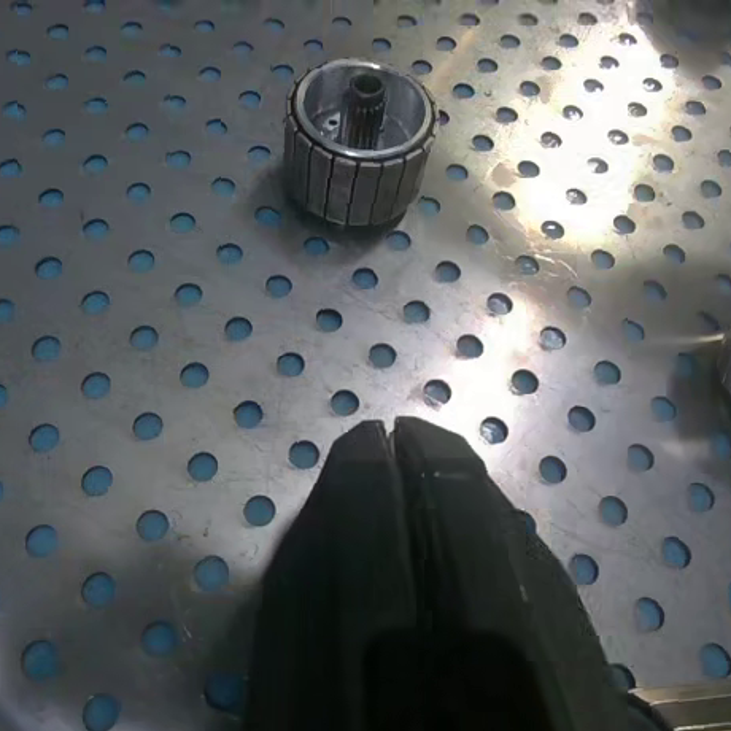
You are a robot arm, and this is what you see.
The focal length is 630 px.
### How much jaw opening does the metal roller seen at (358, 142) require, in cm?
3.4 cm

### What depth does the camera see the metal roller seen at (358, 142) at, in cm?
14.7 cm

